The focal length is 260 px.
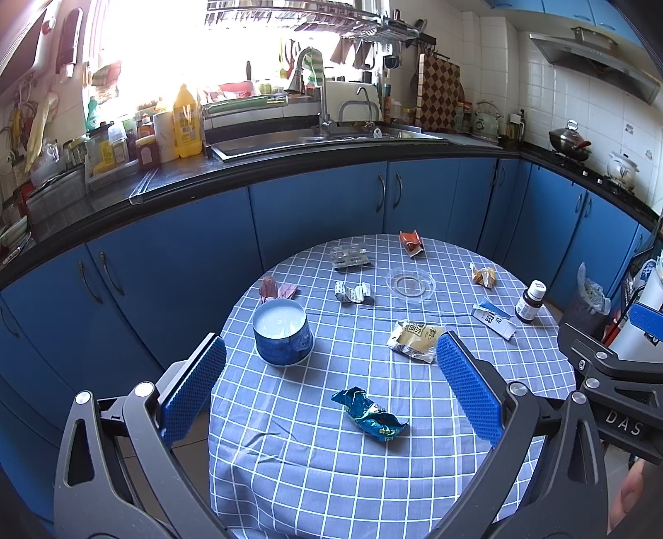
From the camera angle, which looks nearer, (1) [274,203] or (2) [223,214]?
(2) [223,214]

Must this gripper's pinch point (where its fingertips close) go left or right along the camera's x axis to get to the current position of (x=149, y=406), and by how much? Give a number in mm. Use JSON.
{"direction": "left", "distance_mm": 58}

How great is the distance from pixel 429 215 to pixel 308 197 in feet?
1.597

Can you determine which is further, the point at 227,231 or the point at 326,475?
the point at 227,231

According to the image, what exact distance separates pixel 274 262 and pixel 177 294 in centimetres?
24.7

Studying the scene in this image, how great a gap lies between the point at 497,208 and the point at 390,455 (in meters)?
1.342

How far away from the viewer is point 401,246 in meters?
0.540

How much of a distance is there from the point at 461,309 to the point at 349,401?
0.255m

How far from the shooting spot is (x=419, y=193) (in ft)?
2.479

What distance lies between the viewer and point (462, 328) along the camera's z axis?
1.154 ft

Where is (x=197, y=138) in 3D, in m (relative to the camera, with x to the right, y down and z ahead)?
(-0.408, -0.395, 0.640)

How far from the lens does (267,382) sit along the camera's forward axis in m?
0.292

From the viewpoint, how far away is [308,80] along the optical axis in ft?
2.417

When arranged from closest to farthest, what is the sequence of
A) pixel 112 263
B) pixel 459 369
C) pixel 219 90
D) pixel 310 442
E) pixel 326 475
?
1. pixel 459 369
2. pixel 326 475
3. pixel 310 442
4. pixel 112 263
5. pixel 219 90

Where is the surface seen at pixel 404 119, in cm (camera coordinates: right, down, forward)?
(37.1, -74.5, 109.8)

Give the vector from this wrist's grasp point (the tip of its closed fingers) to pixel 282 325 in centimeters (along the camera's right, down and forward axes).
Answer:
(-5.9, 3.7, 17.5)

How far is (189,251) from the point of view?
1.564 ft

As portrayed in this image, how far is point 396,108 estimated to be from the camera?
3.507ft

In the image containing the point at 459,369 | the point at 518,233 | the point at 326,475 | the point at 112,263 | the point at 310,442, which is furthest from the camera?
the point at 518,233

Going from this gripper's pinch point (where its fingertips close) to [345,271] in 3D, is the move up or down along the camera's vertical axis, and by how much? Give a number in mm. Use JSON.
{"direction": "up", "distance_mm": 27}

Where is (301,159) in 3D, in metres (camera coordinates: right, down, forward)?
(-0.061, -0.231, 0.513)

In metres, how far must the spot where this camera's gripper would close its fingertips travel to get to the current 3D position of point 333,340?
0.227

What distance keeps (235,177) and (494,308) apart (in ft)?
1.707

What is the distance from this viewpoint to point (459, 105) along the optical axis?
1265 mm

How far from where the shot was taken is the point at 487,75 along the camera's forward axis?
1.142 meters

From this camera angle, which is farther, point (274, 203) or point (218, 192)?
point (274, 203)

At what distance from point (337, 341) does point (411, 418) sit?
0.148 m
